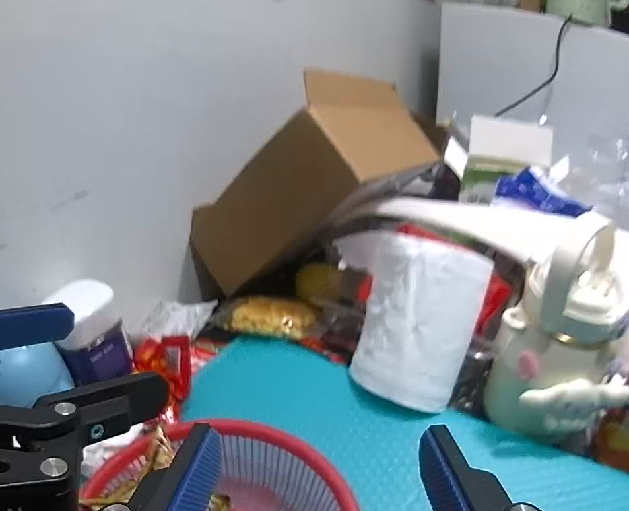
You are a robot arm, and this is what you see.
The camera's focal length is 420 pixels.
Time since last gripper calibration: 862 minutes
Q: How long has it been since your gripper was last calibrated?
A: My gripper was last calibrated 862 minutes ago.
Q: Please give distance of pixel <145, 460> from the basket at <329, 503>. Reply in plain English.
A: My estimate is 0.128 metres.
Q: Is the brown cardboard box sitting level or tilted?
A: Tilted
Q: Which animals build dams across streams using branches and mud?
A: Beavers build dams across streams using branches and mud.
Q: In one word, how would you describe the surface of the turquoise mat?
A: Textured
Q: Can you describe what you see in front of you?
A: A cluttered pile of household things sits against a pale wall, with a tilted cardboard box, a white roll, snack packets and a bottle with a handle. In front of it is a turquoise surface with a red basket near the bottom edge. Parts of my gripper show at the left and along the bottom.
